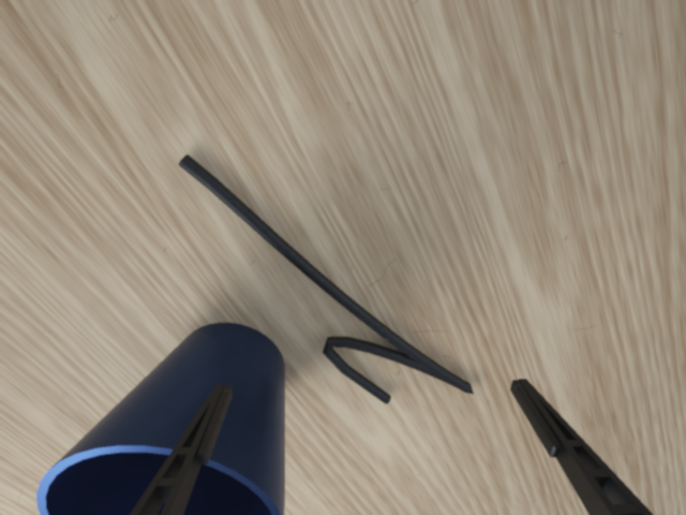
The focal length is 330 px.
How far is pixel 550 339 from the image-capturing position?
0.185 m

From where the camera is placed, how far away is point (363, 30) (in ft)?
0.411

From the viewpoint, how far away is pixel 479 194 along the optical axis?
0.151m

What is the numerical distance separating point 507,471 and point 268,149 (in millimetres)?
261

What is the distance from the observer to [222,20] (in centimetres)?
12.4

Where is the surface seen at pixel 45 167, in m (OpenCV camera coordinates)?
(-0.131, -0.040, 0.148)

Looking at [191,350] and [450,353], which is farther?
[450,353]

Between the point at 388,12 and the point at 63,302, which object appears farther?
the point at 63,302

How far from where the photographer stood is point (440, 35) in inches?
4.95

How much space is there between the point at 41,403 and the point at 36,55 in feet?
0.661

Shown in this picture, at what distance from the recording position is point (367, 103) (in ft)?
0.445

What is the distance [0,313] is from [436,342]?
0.239 metres

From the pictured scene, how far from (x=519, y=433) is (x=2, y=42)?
1.073 ft

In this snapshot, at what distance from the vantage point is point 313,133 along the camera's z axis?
141mm

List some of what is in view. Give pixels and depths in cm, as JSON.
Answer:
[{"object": "cup", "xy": [166, 421], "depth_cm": 11.4}]

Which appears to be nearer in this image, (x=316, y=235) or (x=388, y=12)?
(x=388, y=12)

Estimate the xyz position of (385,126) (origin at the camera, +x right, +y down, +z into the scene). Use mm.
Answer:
(18, -55, 139)

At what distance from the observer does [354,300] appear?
0.172m
